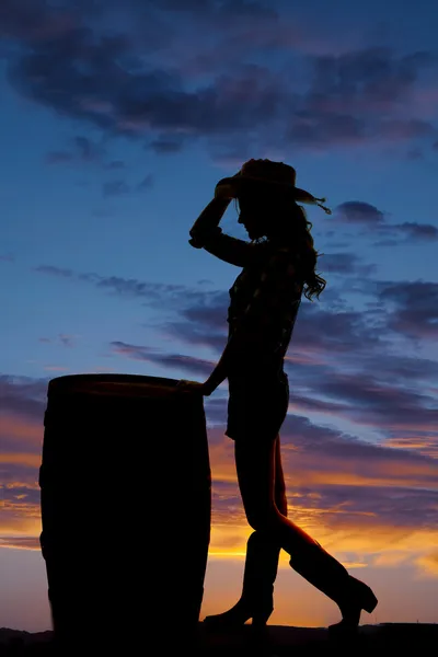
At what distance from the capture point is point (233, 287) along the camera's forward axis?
6.07 m

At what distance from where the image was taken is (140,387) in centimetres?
584

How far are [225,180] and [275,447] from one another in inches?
67.2

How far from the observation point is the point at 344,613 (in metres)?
6.17

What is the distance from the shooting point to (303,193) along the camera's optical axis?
6.27 meters

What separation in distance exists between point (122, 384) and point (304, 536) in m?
1.49

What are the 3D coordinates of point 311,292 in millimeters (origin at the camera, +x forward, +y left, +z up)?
(6301, -591, 227)

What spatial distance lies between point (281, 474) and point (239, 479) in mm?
452

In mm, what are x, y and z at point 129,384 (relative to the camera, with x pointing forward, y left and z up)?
(5852, 530, -335)

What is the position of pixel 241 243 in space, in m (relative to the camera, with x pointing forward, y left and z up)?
(6.31, -0.14, 0.54)

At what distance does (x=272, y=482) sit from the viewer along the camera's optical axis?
599cm

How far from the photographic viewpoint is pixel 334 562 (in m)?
6.12

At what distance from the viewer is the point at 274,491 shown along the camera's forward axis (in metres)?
6.16

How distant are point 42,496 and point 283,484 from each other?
1.57 metres

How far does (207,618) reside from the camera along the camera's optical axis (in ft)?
20.4

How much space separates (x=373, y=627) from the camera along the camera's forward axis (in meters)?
6.57
